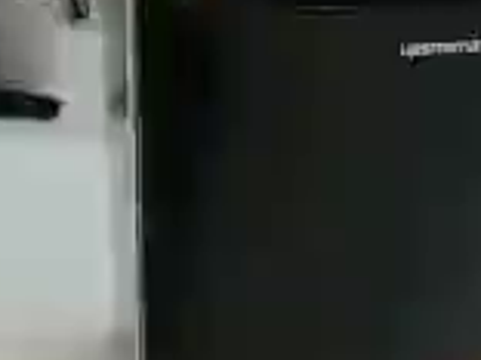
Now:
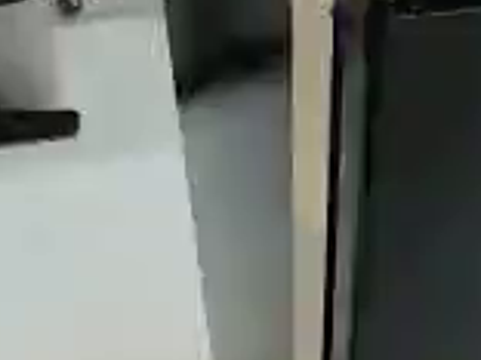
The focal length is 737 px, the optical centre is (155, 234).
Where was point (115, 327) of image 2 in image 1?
[46, 279]
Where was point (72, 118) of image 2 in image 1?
[54, 104]
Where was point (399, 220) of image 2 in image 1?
[174, 144]
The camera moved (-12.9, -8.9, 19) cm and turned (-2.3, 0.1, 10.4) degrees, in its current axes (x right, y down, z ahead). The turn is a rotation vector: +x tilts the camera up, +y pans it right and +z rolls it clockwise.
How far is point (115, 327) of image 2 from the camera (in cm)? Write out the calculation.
Match in image 1: (46, 279)
Lens distortion: small
Corrected for the turn = (46, 279) rotated by (2.3, -0.1, -10.4) degrees = (52, 269)
Parallax in x = 52 − 115 = -63 px
Pixels from centre = 52 − 155 = -103 px
Depth = (focal length × move right − pixels from centre × move ahead) ÷ parallax = (737 × (-12.9) − (-103) × 19) ÷ (-63) = (-9507.3 − (-1957)) ÷ (-63) = -7550.3 ÷ (-63) = 119.8 cm
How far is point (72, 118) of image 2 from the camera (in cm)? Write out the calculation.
Match in image 1: (54, 104)
Lens distortion: small
Corrected for the turn = (54, 104) rotated by (2.3, -0.1, -10.4) degrees = (27, 94)
Parallax in x = 27 − 72 = -45 px
Pixels from centre = 27 − 155 = -128 px
Depth = (focal length × move right − pixels from centre × move ahead) ÷ parallax = (737 × (-12.9) − (-128) × 19) ÷ (-45) = (-9507.3 − (-2432)) ÷ (-45) = -7075.3 ÷ (-45) = 157.2 cm
